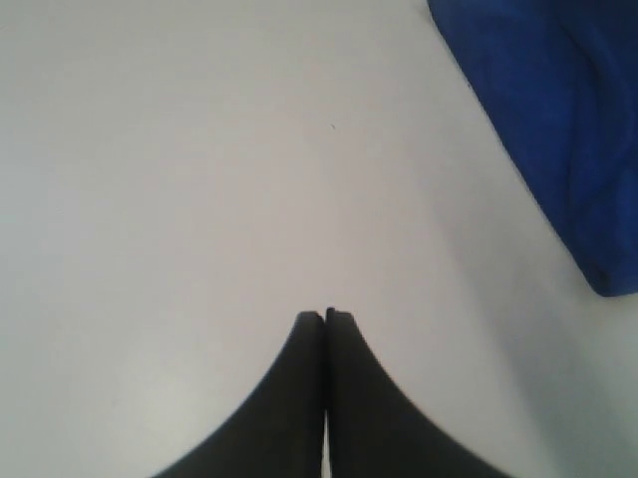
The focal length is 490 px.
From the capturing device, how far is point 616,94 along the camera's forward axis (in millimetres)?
402

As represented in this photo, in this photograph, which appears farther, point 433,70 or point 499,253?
point 433,70

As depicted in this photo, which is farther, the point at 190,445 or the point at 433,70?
the point at 433,70

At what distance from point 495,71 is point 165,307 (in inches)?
13.45

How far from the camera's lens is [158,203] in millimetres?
419

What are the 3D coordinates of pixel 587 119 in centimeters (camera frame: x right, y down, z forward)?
(21.6, -7.8, 39.6)

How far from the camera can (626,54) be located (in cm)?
41.6

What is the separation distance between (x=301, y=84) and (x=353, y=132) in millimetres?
74

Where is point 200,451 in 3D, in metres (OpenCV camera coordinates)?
(-0.015, 0.031, 0.065)

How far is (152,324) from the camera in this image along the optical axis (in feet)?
1.23

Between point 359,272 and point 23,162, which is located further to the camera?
point 23,162

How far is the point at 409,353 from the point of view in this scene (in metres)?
0.35

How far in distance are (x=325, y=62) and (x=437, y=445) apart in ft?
1.45

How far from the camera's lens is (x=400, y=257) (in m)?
0.38

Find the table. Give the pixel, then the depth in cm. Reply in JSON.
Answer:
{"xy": [151, 149], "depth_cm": 44.3}

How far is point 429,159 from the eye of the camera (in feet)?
1.37

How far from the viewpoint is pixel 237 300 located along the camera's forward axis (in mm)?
379

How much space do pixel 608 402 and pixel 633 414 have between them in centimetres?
1.6
